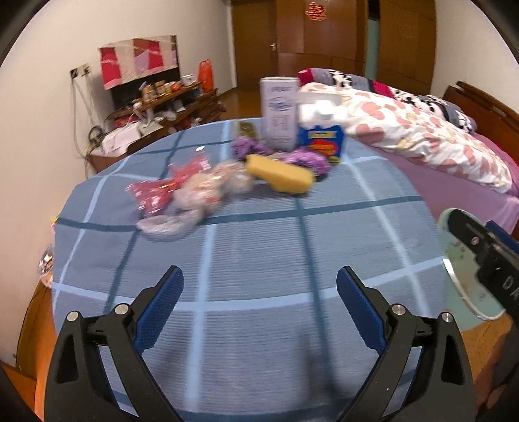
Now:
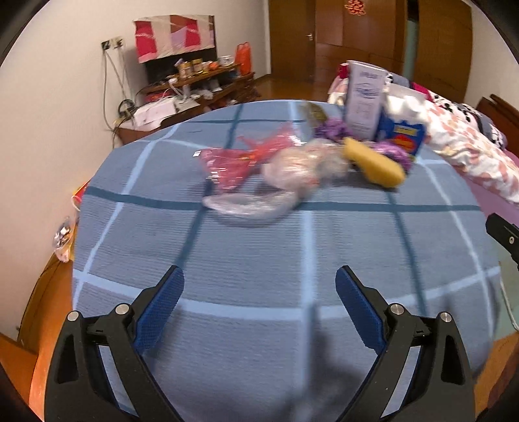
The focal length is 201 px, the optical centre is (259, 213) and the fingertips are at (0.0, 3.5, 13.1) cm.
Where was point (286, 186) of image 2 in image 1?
[189, 207]
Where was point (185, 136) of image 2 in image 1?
[131, 168]
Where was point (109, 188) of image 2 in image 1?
[74, 218]
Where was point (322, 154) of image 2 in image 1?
[225, 174]
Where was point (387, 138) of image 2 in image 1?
[303, 145]
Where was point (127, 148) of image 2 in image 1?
[86, 183]
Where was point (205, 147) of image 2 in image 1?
[141, 179]
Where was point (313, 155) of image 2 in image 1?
[217, 176]
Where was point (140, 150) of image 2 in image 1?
[96, 185]
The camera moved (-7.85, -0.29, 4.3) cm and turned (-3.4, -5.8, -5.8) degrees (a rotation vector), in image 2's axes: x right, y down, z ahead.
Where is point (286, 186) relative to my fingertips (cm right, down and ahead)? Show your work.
In image 1: (189, 207)
Lens distortion: small
Corrected for the turn = (189, 207) rotated by (3.4, 5.8, 5.8) degrees = (212, 190)
Parallax in x = 212 − 286 = -74 px
Pixels from centre = 212 − 259 = -47 px
Depth = (focal length × move right − pixels from centre × move ahead) / parallax = (201 × (-7.85) − (-47) × 4.3) / (-74) = (-1577.85 − (-202.1)) / (-74) = -1375.75 / (-74) = 18.6 cm
Right of the camera = (x − centre x) × depth / focal length = (286 − 259) × 18.6 / 201 = 2.5 cm
Down from the camera = (y − centre y) × depth / focal length = (186 − 213) × 18.6 / 201 = -2.5 cm
Offset = (right, down, depth) − fingertips = (2.5, -2.5, 18.6) − (0.0, 3.5, 13.1) = (2.5, -6.0, 5.5) cm
Between the fingers? no
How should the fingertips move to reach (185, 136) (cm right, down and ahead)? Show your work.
In image 1: (131, 168)
Lens distortion: too large to triangulate
Depth ≈ 28.8 cm
Right of the camera ≈ -11.9 cm
Down from the camera ≈ -12.3 cm
Offset = (right, down, depth) − fingertips = (-11.9, -12.3, 28.8) − (0.0, 3.5, 13.1) = (-11.9, -15.8, 15.7) cm
Between the fingers? no
